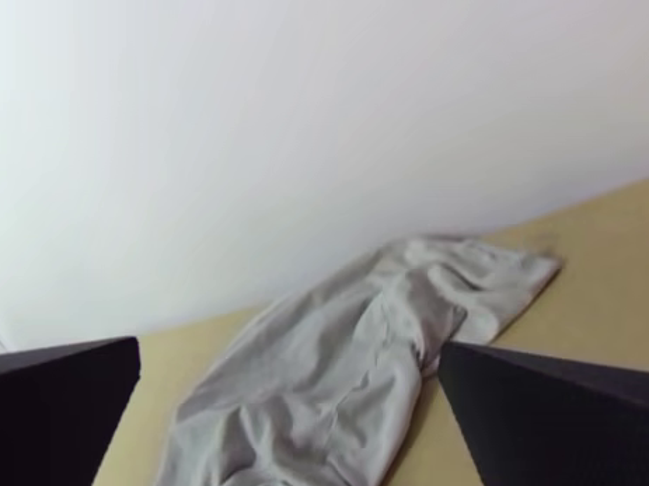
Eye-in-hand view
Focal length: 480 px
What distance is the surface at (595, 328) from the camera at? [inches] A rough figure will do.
15 in.

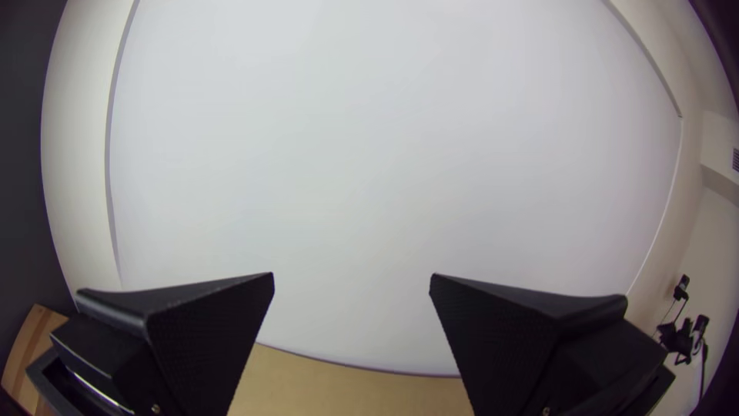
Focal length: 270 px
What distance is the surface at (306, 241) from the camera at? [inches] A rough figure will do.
20 in.

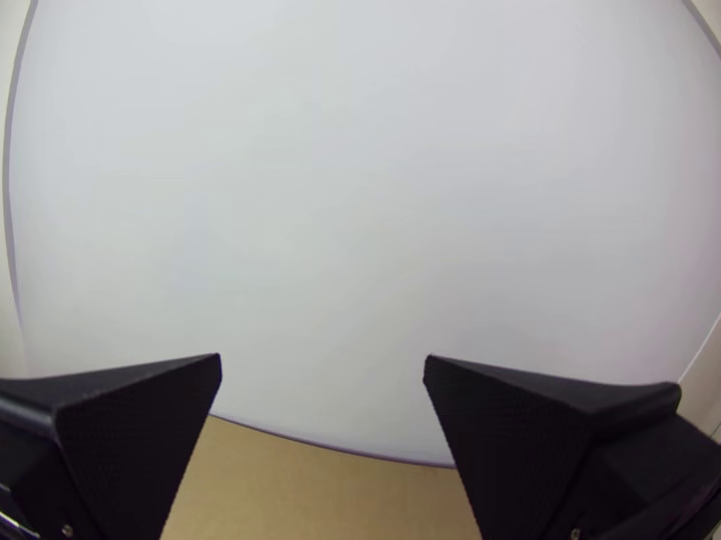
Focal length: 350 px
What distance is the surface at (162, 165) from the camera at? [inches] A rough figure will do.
15 in.

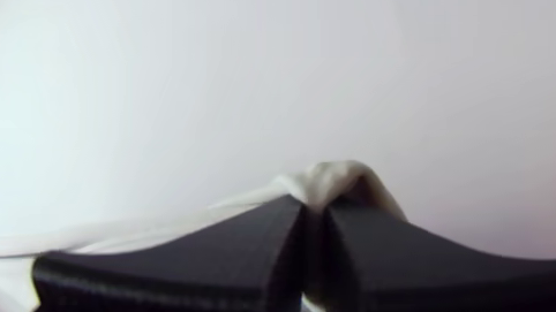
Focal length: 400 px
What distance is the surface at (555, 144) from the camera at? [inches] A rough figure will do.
14 in.

